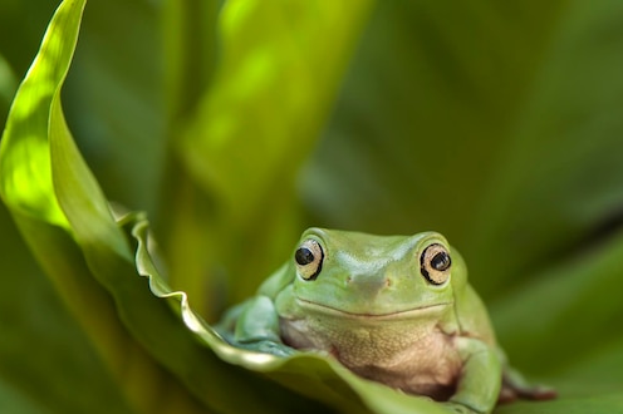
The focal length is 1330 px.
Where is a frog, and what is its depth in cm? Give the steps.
Position in the image: (386, 318)
Opposite edges: (265, 280), (554, 390)
Span in the image = √((554 - 265)² + (390 - 280)²) = 309 px
Physical span ≈ 5.6 cm
Distance from the camera = focal length · physical span / span in the image = 1330 · 5.6 / 309 = 24.1 cm
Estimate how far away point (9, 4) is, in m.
0.29
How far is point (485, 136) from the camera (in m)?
0.33
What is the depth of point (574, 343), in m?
0.29
